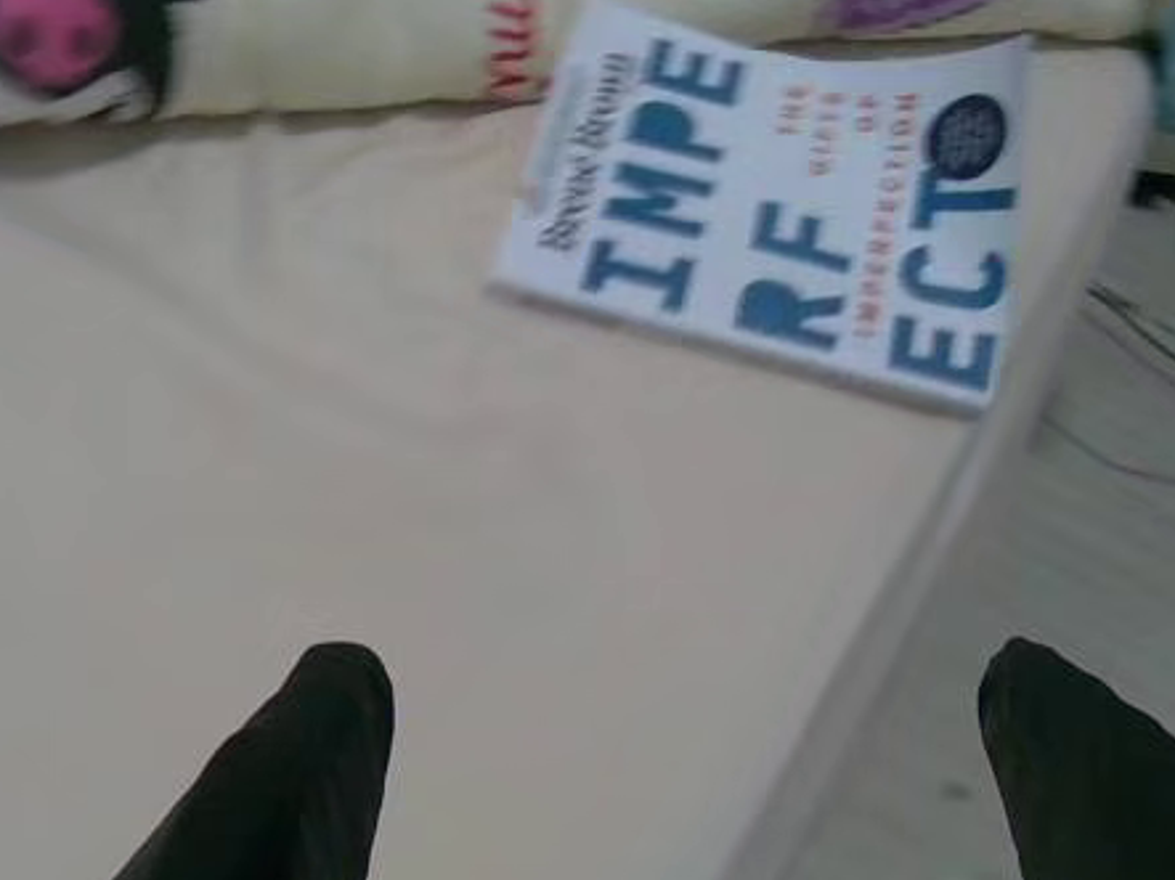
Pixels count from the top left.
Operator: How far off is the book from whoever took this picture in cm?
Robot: 42.1
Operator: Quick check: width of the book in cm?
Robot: 19.0
